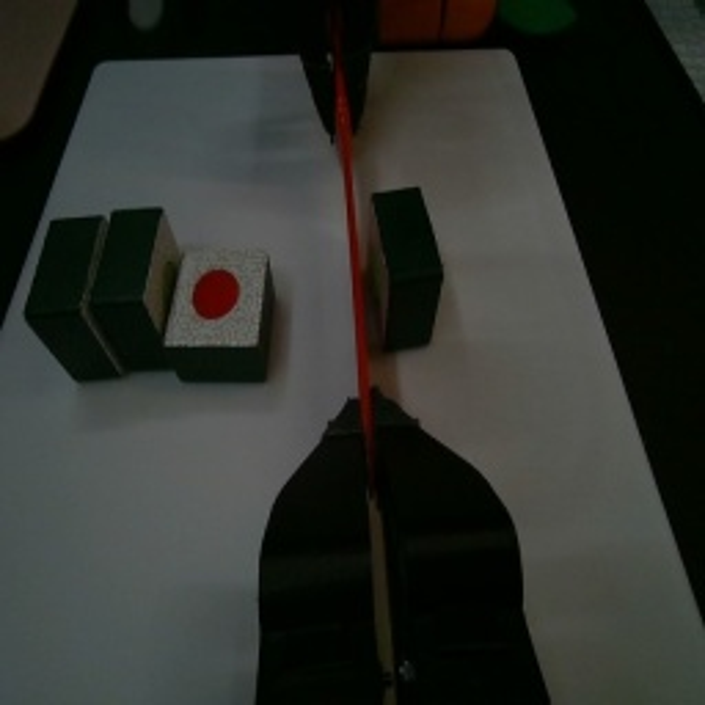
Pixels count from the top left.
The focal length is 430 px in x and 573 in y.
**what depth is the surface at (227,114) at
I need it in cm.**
21.6 cm

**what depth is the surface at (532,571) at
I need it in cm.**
13.2 cm

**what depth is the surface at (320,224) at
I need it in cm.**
18.7 cm

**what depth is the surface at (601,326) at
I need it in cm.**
16.6 cm

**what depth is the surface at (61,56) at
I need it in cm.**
23.8 cm

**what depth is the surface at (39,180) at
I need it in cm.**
20.1 cm

